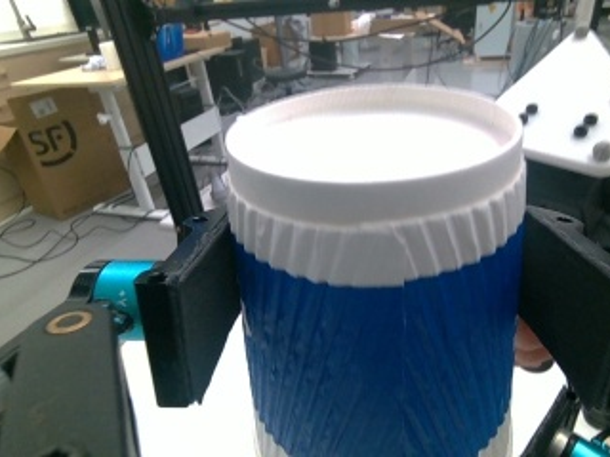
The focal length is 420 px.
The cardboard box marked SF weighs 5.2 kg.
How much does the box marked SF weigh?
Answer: The box marked SF weighs 5.2 kg.
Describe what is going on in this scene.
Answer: A black gripper is holding a blue and white ribbed cup-shaped object over a bright white surface. Behind it is a cluttered indoor workspace with desks, boxes and cables on a grey floor.
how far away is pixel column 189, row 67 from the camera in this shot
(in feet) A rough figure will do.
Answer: 8
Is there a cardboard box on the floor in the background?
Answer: Yes, there is a cardboard box on the floor at the left.
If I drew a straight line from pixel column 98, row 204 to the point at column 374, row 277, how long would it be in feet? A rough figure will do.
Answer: 9
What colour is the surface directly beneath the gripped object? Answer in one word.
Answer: White
